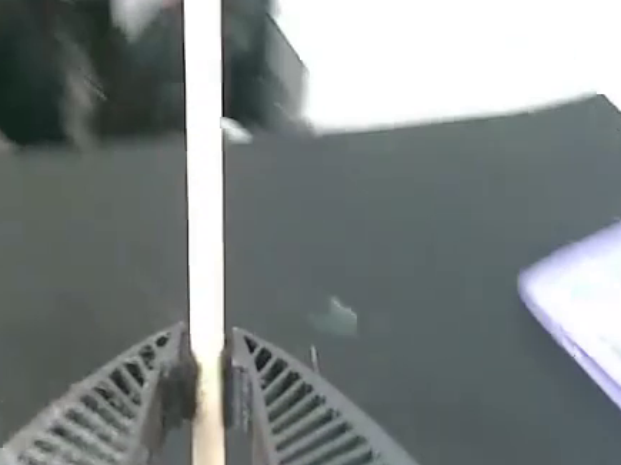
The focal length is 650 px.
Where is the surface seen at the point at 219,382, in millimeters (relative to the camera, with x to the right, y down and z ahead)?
(-18, 30, 129)

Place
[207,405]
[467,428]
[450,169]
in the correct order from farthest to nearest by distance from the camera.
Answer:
1. [450,169]
2. [467,428]
3. [207,405]

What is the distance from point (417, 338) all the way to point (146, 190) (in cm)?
18.7

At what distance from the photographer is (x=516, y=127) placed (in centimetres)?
45.3

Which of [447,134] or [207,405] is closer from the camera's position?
[207,405]

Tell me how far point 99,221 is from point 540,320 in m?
0.253

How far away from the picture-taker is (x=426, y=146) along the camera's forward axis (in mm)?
438

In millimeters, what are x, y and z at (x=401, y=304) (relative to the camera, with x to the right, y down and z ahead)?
(49, 39, 357)

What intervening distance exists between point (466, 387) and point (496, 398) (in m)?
0.014

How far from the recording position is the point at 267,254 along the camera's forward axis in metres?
0.374

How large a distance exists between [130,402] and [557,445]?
0.265 meters

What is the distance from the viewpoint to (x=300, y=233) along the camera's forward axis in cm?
38.6

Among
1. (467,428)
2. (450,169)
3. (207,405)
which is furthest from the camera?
(450,169)

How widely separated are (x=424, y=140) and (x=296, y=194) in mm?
100

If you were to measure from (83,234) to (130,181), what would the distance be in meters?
0.050

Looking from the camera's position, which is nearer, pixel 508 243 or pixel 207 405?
pixel 207 405

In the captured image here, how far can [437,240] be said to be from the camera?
1.270ft

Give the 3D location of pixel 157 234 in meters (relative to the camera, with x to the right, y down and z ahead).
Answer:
(-0.090, 0.001, 0.377)

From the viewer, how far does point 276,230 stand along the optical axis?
385 millimetres

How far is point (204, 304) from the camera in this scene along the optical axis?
127 millimetres

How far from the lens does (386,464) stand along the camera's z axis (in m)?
0.092

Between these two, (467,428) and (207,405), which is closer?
(207,405)

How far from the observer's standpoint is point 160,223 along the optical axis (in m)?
0.383
